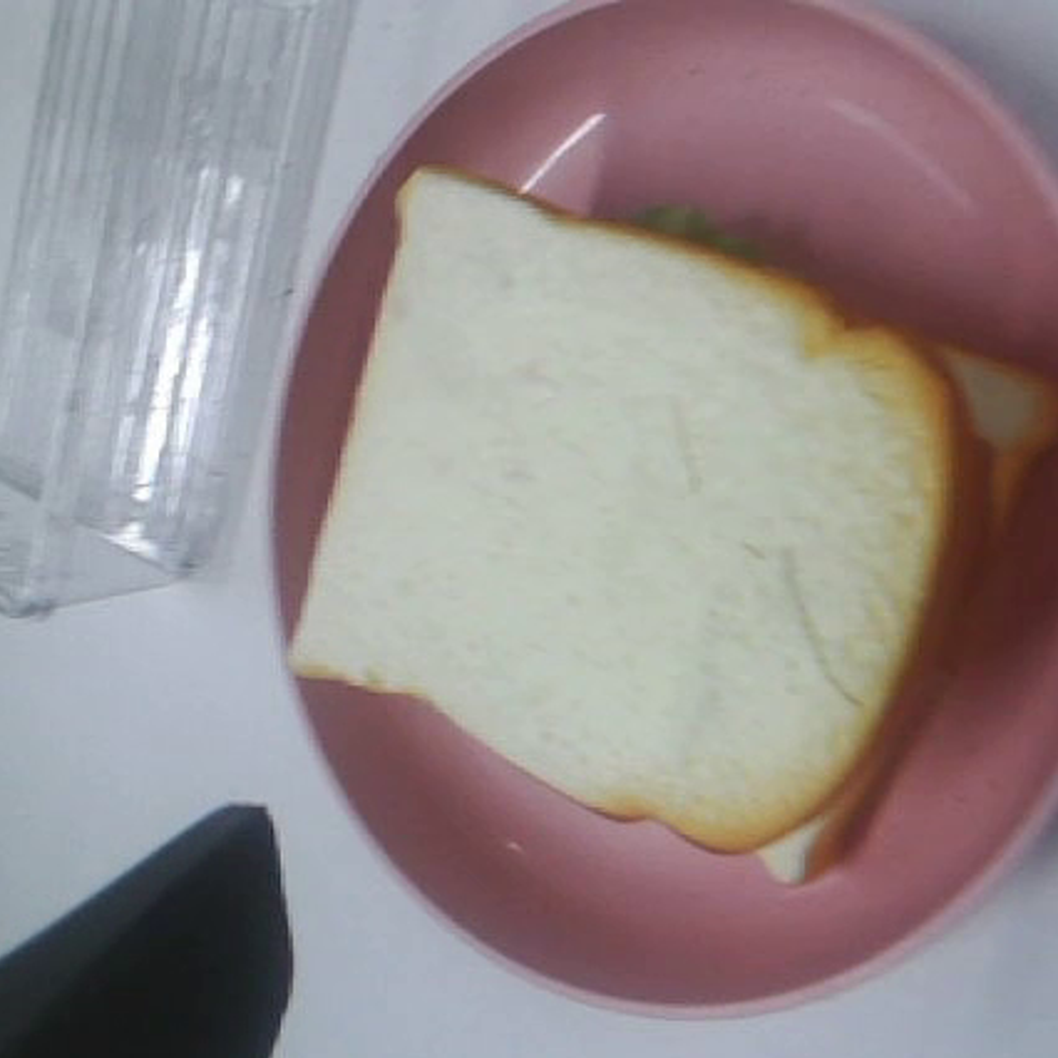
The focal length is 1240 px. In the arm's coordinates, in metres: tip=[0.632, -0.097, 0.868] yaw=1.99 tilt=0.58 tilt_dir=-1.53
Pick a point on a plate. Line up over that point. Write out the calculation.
Plate: at (818, 125)
Spot straight below the gripper: (1051, 625)
Error right in the image: about -0.054 m
Error up in the image: about 0.094 m
Image right, in the arm's axes = (cos(yaw), sin(yaw)) = (cos(1.99), sin(1.99)) = (-0.407, 0.913)
Image up, in the arm's axes = (-sin(yaw), cos(yaw)) = (-0.913, -0.407)
Move = error right * image right + error up * image up = -0.054 * (-0.407, 0.913) + 0.094 * (-0.913, -0.407) = (-0.064, -0.088) m
Goal = tip + move = (0.632, -0.097) + (-0.064, -0.088) = (0.568, -0.185) m
Length of the move = sqrt((-0.064)^2 + (-0.088)^2) = 0.109 m
Lined up to begin with (within 0.02 m)? 0.109 >= 0.02, so no
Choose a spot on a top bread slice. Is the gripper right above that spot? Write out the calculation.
Top bread slice: at (646, 515)
Spot straight below the gripper: (1051, 625)
Error right in the image: about -0.064 m
Error up in the image: about 0.020 m
Image right, in the arm's axes = (cos(yaw), sin(yaw)) = (cos(1.99), sin(1.99)) = (-0.407, 0.913)
Image up, in the arm's axes = (-sin(yaw), cos(yaw)) = (-0.913, -0.407)
Move = error right * image right + error up * image up = -0.064 * (-0.407, 0.913) + 0.020 * (-0.913, -0.407) = (0.008, -0.067) m
Goal = tip + move = (0.632, -0.097) + (0.008, -0.067) = (0.640, -0.164) m
Length of the move = sqrt(0.008^2 + (-0.067)^2) = 0.067 m
Lined up (within 0.02 m)? 0.067 >= 0.02, so no
